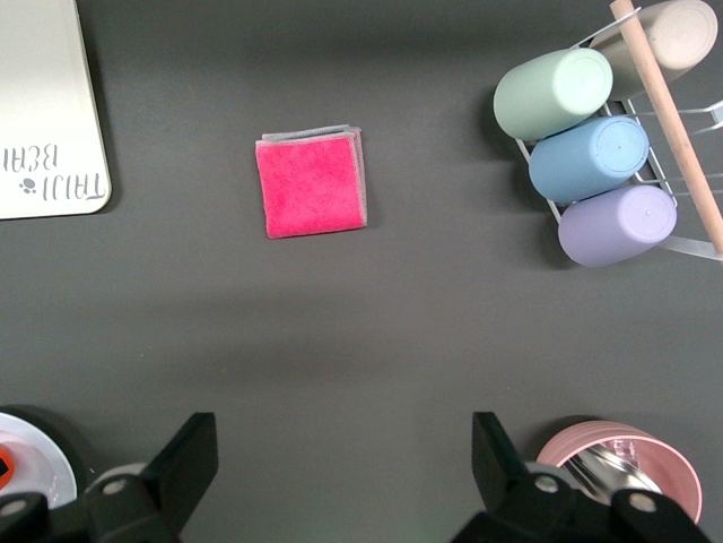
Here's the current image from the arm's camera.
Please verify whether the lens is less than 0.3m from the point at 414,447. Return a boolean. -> False
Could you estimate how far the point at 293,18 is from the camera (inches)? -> Estimated at 19.5in.
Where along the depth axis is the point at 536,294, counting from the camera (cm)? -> Roughly 55.5cm from the viewpoint.
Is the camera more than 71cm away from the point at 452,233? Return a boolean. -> False
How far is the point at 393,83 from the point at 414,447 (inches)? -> 18.6in or so.
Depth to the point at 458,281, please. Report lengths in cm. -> Close to 55.3cm.
